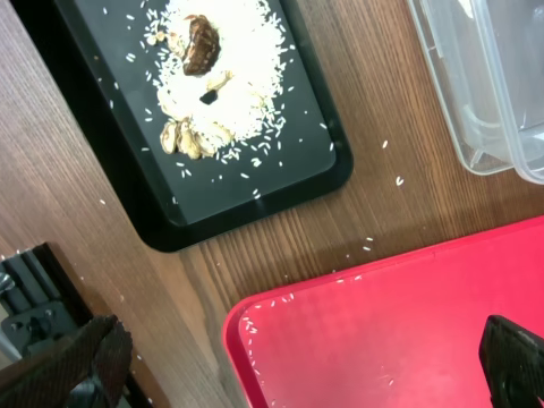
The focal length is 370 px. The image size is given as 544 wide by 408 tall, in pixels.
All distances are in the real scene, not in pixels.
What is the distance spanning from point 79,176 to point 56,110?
0.059 m

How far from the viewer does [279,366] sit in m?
0.386

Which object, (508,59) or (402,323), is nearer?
(508,59)

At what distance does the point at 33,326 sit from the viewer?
369mm

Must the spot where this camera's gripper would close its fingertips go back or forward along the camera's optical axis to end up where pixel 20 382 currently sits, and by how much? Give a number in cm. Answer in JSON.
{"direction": "back", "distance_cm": 2.9}

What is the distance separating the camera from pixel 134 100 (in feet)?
1.066

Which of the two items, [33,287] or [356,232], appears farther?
[33,287]

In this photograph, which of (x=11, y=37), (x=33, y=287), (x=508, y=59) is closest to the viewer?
(x=508, y=59)

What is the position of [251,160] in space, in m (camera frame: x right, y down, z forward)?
(-0.018, -0.039, 0.328)

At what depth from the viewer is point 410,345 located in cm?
36.4

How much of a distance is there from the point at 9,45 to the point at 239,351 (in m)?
0.343

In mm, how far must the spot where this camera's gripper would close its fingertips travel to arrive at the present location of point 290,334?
297

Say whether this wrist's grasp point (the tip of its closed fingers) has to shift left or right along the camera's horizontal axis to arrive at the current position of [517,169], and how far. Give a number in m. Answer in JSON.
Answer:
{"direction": "right", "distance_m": 0.143}

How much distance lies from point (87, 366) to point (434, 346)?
36.4 cm

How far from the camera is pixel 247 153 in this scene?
32.7 cm

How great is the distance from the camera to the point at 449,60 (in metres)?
0.291

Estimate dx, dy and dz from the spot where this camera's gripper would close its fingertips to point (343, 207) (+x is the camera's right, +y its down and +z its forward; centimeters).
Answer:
(5.9, -3.0, 23.9)

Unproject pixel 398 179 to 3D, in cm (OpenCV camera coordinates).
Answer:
(11.4, -2.2, 32.2)

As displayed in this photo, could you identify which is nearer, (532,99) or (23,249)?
(532,99)

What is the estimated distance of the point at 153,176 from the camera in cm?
34.0

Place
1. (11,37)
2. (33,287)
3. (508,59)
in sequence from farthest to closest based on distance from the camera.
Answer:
(33,287)
(11,37)
(508,59)

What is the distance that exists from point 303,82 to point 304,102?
17mm

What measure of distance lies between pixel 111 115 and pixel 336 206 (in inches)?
8.32

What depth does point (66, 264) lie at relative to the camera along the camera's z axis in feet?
1.237

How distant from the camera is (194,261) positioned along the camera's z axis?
0.363 metres

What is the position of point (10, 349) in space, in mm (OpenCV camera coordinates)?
(-265, 149, 398)

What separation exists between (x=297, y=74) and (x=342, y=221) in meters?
0.136
